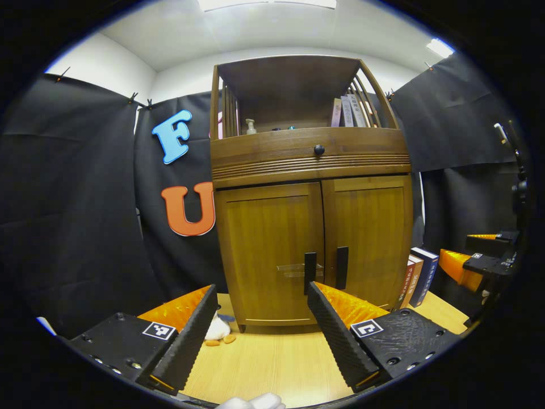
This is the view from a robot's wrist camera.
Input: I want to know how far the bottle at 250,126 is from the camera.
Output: approx. 72.7cm
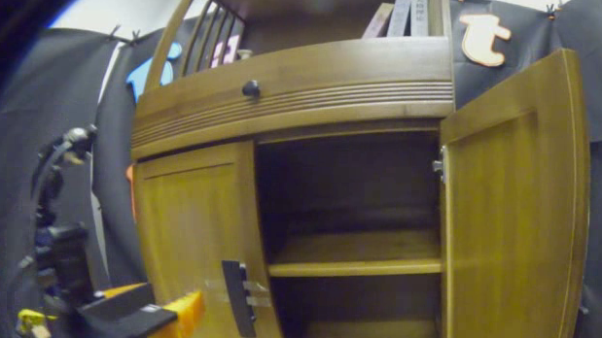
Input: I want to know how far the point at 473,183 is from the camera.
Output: approx. 27.8cm
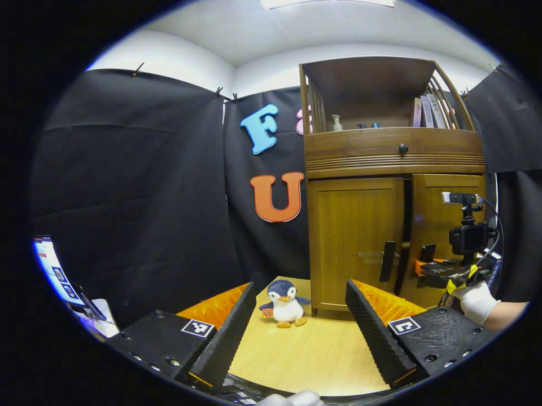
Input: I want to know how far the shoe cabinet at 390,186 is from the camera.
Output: approx. 39.0cm
